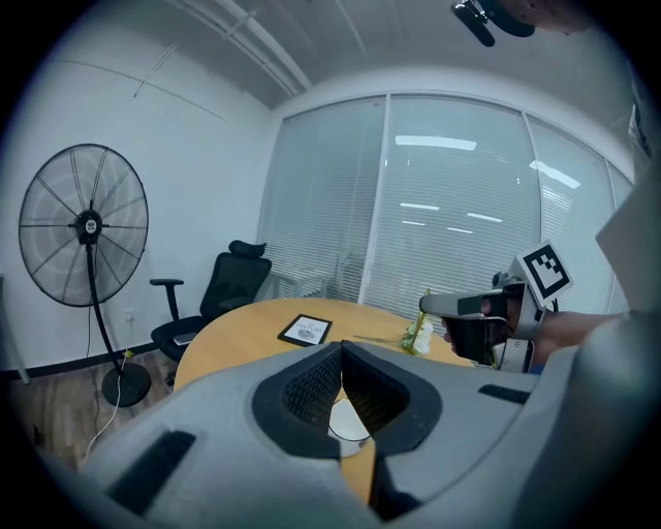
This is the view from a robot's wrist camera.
I'd like the distance from the camera to the spot at (445,150). Roughly is fine. About 73 cm
Which of the spot at (280,321) and the spot at (207,370) is at the greater distance from the camera? The spot at (280,321)
dist the spot at (207,370) to the spot at (317,256)? Roughly is fine. About 94 cm
How far from the camera would you say the spot at (376,339) is? Roughly is fine. About 57 cm
As seen in the photo, which lies farther from the camera: the spot at (270,219) or the spot at (386,232)? The spot at (270,219)
Camera distance of the spot at (317,256)? Roughly is fine. About 113 cm
